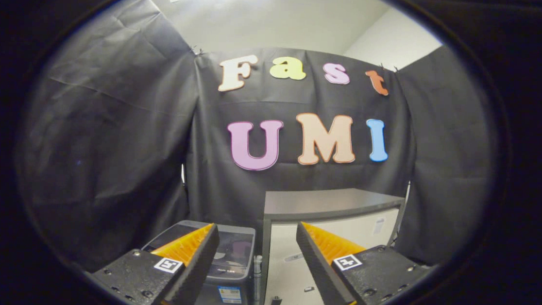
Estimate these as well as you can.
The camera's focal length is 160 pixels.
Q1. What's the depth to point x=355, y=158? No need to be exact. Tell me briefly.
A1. Maybe 78 centimetres.

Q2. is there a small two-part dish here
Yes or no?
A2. No

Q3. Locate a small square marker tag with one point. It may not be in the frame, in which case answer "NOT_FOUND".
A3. x=168, y=264

